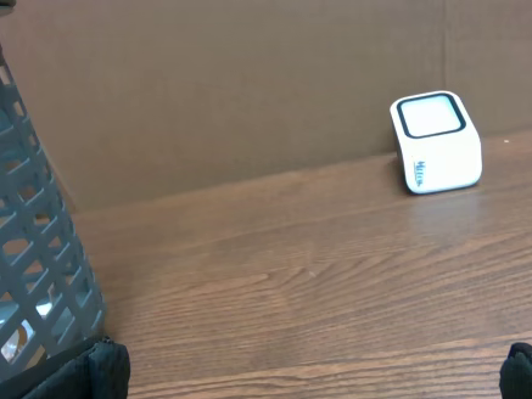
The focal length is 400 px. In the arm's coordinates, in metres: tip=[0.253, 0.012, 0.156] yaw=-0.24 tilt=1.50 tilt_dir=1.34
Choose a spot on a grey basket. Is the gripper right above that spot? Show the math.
Grey basket: at (10, 293)
Where the gripper would land: below the image
Offset right in the image ≈ -0.194 m
Offset up in the image ≈ 0.118 m
Image right, in the arm's axes = (cos(yaw), sin(yaw)) = (cos(-0.24), sin(-0.24)) = (0.971, -0.238)
Image up, in the arm's axes = (-sin(yaw), cos(yaw)) = (0.238, 0.971)
Move = offset right × image right + offset up × image up = -0.194 × (0.971, -0.238) + 0.118 × (0.238, 0.971) = (-0.160, 0.161) m
Target = tip + move = (0.253, 0.012) + (-0.160, 0.161) = (0.093, 0.173) m
Length of the move = √((-0.160)² + 0.161²) = 0.227 m
Lined up (within 0.02 m)? 0.227 ≥ 0.02, so no
